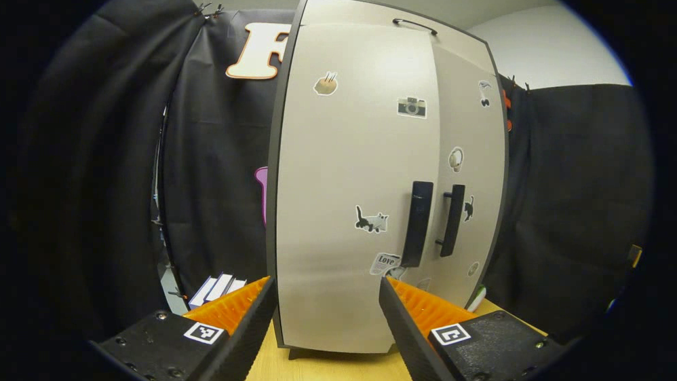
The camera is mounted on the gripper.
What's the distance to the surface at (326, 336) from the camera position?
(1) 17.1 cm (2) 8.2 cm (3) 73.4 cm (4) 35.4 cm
4
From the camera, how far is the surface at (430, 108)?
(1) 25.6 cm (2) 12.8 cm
1
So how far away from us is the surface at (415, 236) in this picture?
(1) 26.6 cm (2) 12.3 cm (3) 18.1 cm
1
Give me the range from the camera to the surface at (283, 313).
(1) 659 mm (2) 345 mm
2
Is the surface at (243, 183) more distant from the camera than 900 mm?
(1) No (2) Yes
1
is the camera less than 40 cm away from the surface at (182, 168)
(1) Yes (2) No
2
